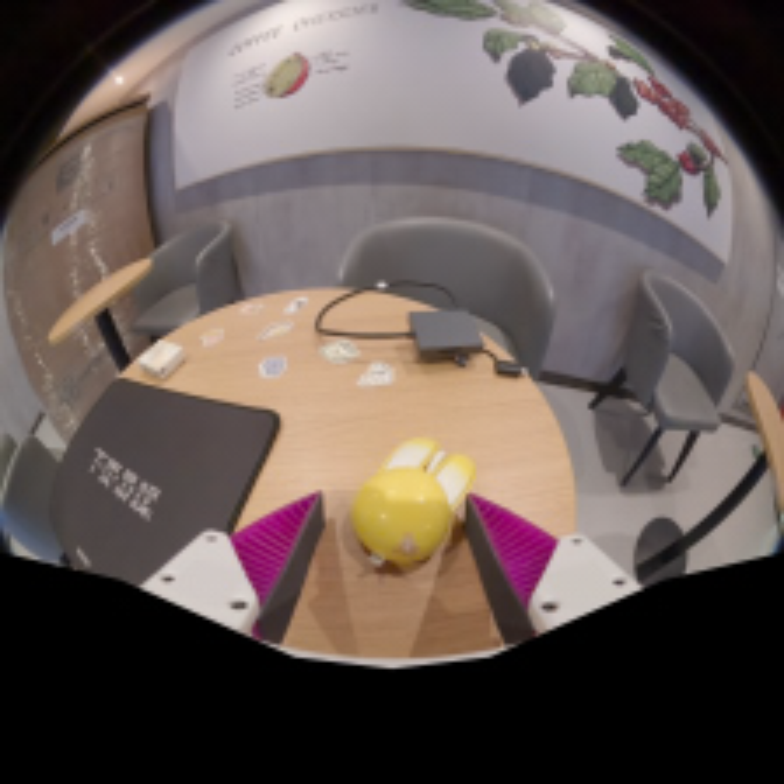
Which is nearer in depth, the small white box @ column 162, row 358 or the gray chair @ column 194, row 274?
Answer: small white box
